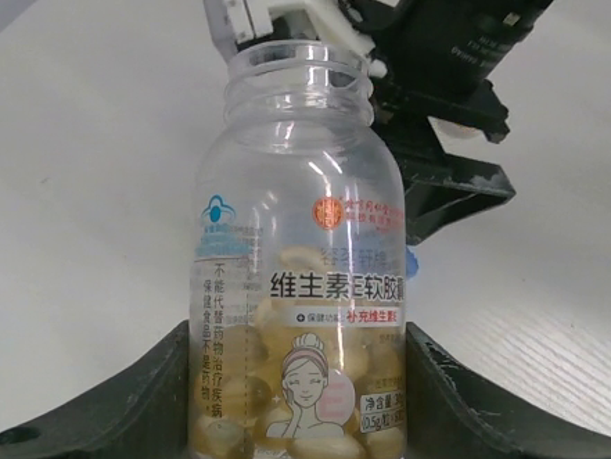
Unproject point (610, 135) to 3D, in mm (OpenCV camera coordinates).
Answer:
(252, -78, 449)

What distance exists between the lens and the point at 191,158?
48.5cm

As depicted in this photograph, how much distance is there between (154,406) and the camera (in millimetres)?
93

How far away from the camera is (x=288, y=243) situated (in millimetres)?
112

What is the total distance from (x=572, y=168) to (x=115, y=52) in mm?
433

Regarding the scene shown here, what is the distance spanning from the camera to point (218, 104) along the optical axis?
50.5 centimetres

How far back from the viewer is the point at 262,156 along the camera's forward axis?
120mm

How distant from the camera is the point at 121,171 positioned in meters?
0.49

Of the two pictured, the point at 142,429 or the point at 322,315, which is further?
the point at 322,315

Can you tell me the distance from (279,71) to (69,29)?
0.52m

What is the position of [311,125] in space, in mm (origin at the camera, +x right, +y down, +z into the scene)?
(1, -23, 122)

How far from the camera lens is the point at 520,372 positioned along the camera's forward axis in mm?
381

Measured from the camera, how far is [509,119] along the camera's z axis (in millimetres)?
465

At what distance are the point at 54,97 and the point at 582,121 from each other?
0.48 meters

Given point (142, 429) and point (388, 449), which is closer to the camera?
point (142, 429)

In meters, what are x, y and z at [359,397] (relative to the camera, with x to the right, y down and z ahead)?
(0.011, 0.033, 0.106)

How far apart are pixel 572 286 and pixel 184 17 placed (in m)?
0.43

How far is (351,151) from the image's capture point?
0.397ft

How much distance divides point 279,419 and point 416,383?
0.03 metres

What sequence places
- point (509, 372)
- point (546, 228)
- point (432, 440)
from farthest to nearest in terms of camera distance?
1. point (546, 228)
2. point (509, 372)
3. point (432, 440)

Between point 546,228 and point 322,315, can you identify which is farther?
point 546,228

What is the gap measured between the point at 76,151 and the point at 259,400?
1.495ft

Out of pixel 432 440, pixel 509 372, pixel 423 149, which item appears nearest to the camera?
pixel 432 440
